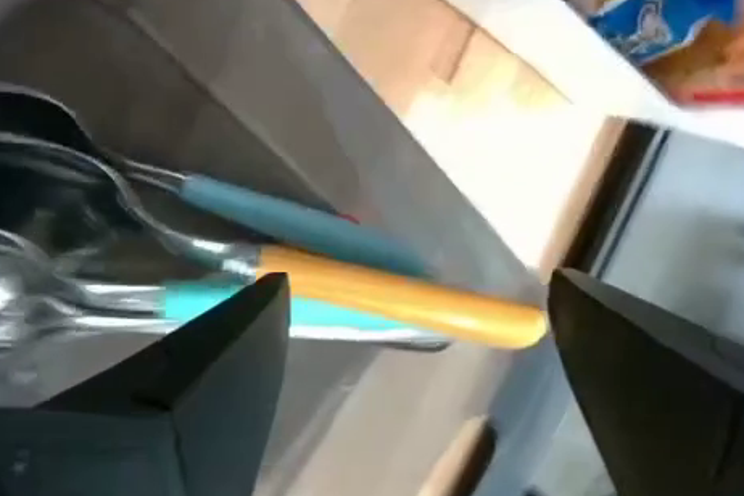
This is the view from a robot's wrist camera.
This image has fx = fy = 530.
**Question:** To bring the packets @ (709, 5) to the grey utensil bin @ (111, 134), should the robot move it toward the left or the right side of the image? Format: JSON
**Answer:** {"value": "left"}

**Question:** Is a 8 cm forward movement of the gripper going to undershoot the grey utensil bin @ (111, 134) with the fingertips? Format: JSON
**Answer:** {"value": false}

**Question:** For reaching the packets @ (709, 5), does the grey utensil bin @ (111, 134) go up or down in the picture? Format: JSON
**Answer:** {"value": "up"}

